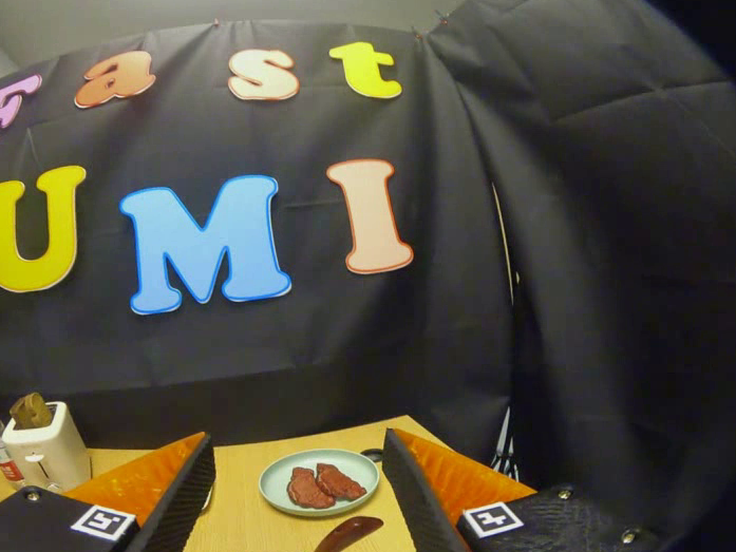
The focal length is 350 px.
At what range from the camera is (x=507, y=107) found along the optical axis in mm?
760

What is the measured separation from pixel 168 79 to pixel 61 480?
1057 mm

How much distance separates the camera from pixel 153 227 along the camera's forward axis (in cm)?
59.7

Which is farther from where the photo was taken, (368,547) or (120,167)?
(120,167)

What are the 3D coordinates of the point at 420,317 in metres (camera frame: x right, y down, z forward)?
(0.126, 0.107, 0.787)

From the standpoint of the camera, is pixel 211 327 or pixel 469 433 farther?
pixel 469 433

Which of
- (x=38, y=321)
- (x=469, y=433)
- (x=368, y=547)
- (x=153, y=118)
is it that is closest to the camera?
(x=368, y=547)

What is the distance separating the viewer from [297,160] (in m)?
0.73

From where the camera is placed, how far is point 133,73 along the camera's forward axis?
594mm

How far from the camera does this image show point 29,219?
465 millimetres

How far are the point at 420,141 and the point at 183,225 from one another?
637 mm

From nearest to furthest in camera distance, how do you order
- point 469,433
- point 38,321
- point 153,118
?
point 38,321 → point 153,118 → point 469,433

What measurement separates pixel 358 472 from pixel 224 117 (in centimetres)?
89.4

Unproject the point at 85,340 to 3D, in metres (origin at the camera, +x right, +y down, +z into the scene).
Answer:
(-0.579, 0.149, 0.514)

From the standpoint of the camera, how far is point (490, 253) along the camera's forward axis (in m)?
0.83

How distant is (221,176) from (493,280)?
69.6 centimetres

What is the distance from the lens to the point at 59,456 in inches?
11.88

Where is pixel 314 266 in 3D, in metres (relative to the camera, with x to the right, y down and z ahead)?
(-0.113, -0.023, 0.712)

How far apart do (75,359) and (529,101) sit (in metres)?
1.27

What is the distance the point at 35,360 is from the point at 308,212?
0.74 meters

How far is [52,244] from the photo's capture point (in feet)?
1.61

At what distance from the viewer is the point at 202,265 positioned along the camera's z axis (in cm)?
63.0

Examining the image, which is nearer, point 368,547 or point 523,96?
point 368,547
